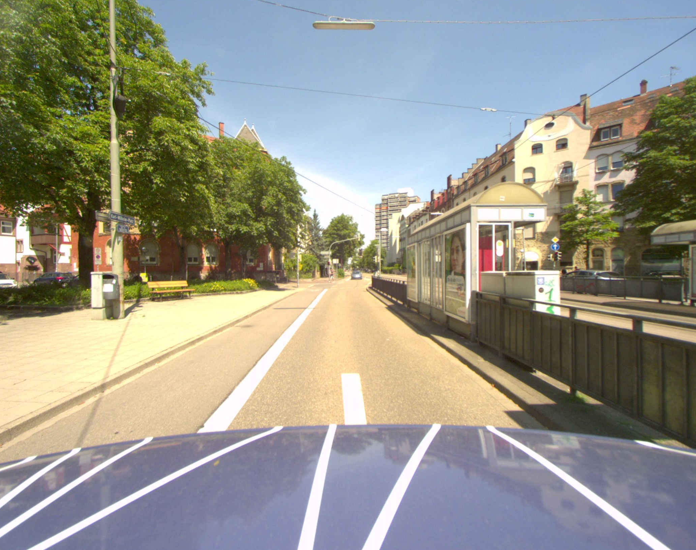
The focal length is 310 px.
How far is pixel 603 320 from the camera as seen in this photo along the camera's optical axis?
988cm

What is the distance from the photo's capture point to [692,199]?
20.4 meters

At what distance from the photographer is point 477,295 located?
227 inches

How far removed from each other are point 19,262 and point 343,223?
163 ft

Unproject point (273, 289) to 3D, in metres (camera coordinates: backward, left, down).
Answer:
(-24.69, 6.17, 1.17)

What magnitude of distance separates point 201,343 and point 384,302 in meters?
8.86

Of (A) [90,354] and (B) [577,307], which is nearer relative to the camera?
(A) [90,354]

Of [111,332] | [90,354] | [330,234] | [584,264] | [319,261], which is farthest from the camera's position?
[330,234]

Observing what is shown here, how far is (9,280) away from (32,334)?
2492cm

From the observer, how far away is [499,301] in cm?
493

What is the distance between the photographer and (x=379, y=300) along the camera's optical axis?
15.3m

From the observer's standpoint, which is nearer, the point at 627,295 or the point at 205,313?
the point at 205,313

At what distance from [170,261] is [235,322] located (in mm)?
28014

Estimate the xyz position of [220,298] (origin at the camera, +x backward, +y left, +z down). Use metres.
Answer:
(-15.42, 6.55, 1.23)

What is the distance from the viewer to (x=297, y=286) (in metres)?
30.0

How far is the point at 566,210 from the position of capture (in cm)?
3686

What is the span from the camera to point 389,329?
332 inches

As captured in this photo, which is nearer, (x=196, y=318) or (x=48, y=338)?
(x=48, y=338)

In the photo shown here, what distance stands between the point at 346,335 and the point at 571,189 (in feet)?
134

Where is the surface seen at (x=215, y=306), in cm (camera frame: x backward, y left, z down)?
(-1293, 572, 134)

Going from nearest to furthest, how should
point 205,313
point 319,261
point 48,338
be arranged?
1. point 48,338
2. point 205,313
3. point 319,261

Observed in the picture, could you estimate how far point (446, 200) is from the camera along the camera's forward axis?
218ft

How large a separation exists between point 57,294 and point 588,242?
141 feet
